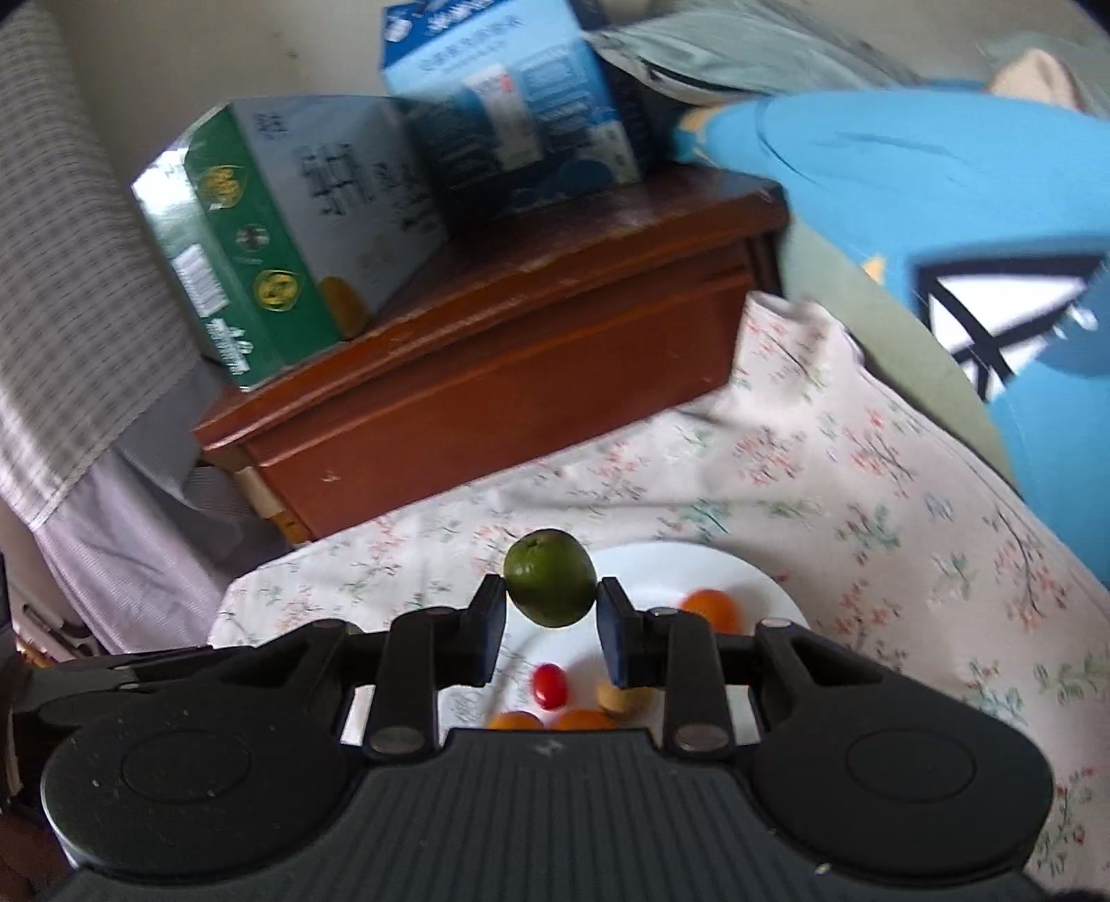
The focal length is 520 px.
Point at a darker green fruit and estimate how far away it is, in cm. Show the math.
Position in the image: (549, 577)
Opposite edges: (527, 535), (574, 622)
Apparent size = √((574 − 527)² + (622 − 535)²) = 99 px
Physical size ≈ 2.8 cm
Depth = focal length × physical size ÷ apparent size = 520 × 2.8 ÷ 99 = 14.7 cm
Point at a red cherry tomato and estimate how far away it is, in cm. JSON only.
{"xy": [549, 685], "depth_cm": 25.1}
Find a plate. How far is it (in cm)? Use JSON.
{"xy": [665, 566], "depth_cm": 29.2}
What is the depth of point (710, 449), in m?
0.35
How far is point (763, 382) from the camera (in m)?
0.34
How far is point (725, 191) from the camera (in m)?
0.30
